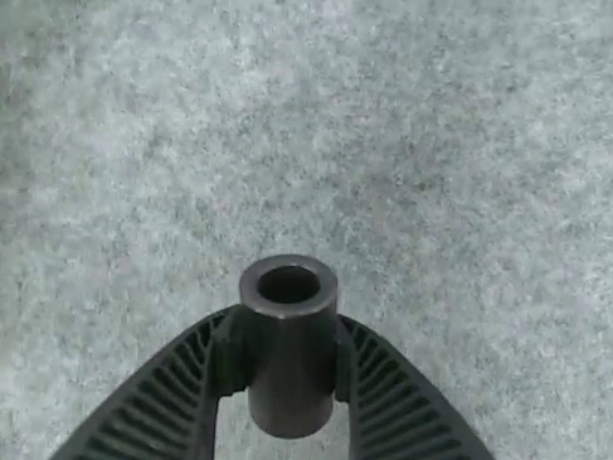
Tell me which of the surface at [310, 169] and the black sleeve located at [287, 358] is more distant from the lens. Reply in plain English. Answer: The surface at [310, 169] is more distant.
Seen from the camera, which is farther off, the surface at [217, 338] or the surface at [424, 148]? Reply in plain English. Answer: The surface at [424, 148] is further away.
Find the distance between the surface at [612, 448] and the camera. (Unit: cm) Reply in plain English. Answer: 21.1 cm from the camera.
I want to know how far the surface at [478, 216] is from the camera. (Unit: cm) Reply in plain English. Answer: Close to 22.6 cm.
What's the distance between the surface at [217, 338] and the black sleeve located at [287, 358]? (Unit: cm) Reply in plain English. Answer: roughly 1.5 cm
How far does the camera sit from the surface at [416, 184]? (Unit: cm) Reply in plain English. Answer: 22.9 cm.
